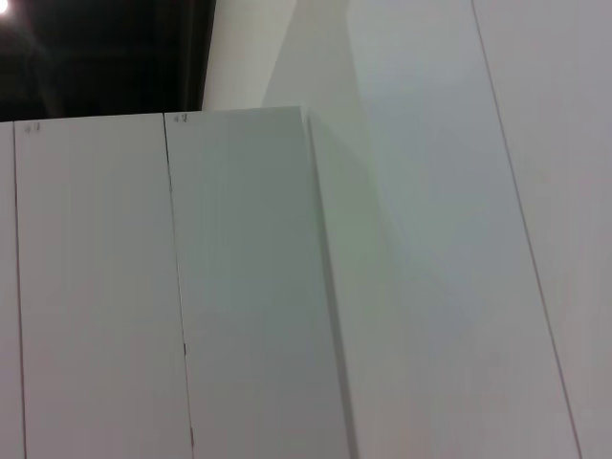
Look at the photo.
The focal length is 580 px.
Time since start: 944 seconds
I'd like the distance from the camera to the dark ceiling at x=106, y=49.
Roughly 4.01 m

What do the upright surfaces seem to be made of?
They look like smooth painted or coated boards, though the exact material isn't clear.

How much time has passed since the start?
944 seconds

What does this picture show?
It looks up at tall, pale, smooth panels with thin seams between them, with a dark area and a bright light at the top left.

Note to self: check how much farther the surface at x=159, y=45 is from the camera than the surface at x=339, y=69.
Roughly 2.87 m

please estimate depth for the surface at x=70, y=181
Roughly 1.45 m

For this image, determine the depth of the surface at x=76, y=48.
Roughly 3.98 m

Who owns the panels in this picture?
Can't tell from the photo.

